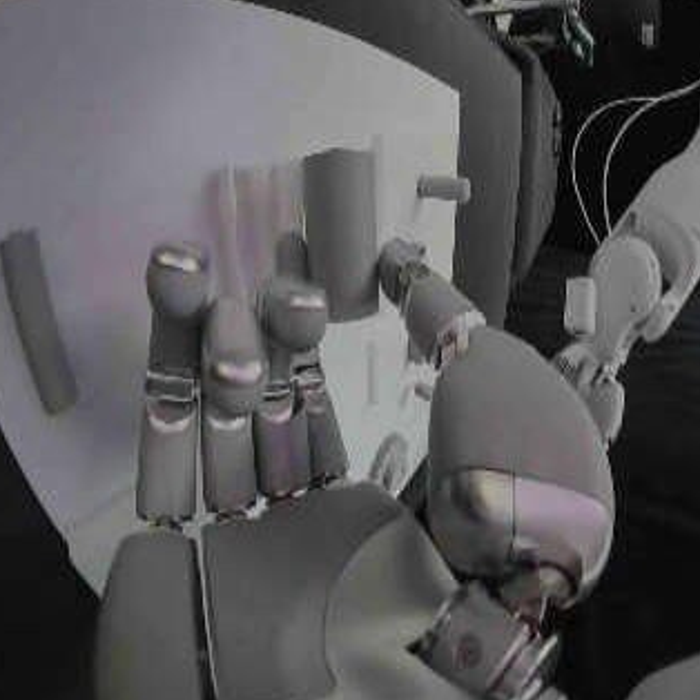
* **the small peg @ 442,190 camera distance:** 20.1 centimetres.
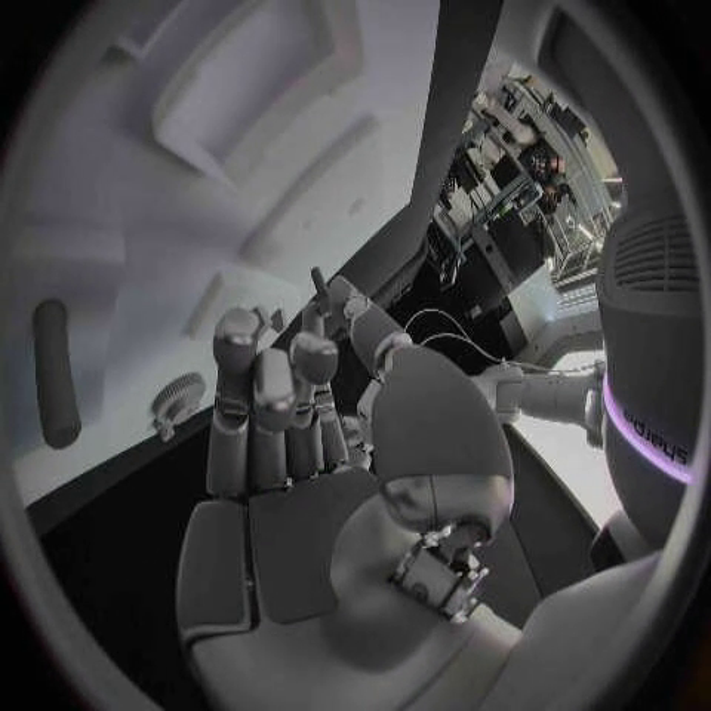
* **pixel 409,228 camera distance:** 33.8 centimetres.
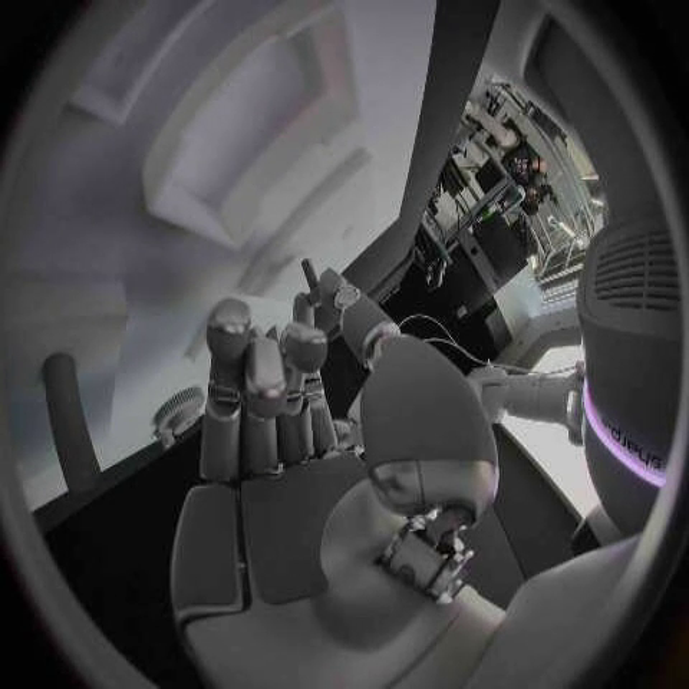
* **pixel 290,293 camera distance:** 19.0 centimetres.
